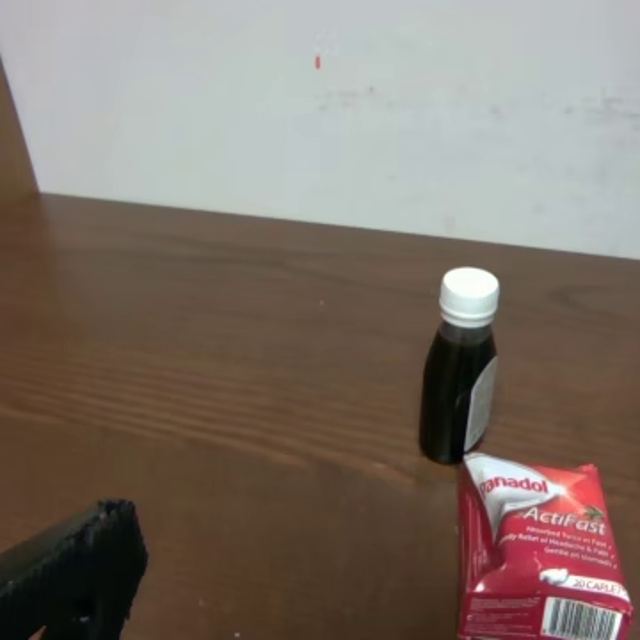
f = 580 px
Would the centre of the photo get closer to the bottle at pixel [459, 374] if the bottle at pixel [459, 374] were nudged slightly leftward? yes
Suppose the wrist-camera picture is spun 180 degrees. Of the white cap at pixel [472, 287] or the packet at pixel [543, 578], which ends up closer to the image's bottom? the white cap
